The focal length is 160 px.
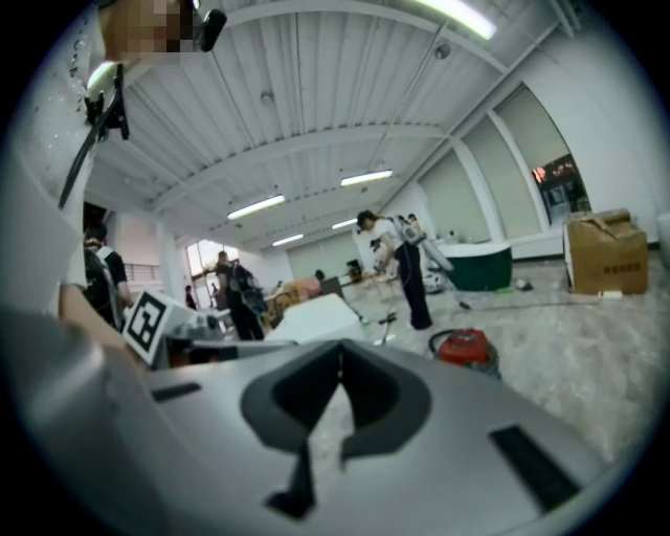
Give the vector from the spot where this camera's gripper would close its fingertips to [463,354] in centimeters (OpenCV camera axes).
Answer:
(51.9, 31.8, 38.7)

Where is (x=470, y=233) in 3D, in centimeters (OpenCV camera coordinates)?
(293.4, -66.6, 287.1)

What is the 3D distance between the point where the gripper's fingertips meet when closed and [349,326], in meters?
0.937

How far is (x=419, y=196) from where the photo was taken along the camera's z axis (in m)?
3.902

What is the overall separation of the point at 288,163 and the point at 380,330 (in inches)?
121.58

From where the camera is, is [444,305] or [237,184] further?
[237,184]

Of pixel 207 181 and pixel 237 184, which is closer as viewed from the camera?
pixel 207 181

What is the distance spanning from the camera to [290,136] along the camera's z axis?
6.286ft

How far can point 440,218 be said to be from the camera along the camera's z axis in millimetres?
3634

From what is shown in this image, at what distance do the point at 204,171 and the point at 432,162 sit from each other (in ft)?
15.144

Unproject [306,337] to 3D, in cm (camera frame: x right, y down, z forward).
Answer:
(-20.9, 48.1, 96.4)

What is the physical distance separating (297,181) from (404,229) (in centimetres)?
266.1

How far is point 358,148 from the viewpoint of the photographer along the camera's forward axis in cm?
259.4

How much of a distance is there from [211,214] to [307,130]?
9.256 ft

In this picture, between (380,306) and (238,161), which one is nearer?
(238,161)

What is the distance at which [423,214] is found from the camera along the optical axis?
400.4 centimetres

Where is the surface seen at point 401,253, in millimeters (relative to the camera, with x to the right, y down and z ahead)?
(641, -103, 1535)

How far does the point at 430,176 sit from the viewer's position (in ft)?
11.177

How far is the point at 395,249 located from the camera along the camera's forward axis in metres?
1.564

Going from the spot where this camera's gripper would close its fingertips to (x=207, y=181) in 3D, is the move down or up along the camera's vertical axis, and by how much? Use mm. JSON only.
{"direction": "up", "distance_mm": 1292}

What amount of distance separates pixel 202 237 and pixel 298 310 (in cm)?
356.1

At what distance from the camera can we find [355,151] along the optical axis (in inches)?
104.94

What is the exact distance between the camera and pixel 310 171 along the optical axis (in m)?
2.908

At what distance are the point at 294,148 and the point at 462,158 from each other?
314.7 centimetres

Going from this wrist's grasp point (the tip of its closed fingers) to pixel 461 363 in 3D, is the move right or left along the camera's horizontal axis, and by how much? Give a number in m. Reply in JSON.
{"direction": "right", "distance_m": 0.515}

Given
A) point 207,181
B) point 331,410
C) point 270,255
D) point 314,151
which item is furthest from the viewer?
point 270,255

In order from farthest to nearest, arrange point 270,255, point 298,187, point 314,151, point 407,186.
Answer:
point 270,255
point 407,186
point 298,187
point 314,151
